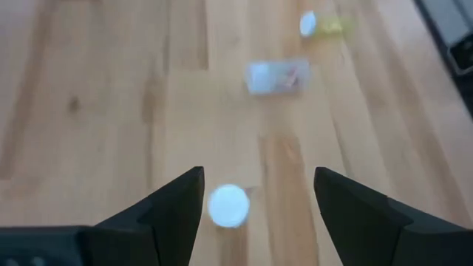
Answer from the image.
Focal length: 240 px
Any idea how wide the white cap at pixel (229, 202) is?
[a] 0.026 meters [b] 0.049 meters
[a]

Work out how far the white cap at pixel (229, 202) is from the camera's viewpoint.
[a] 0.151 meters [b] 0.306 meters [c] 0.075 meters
[a]

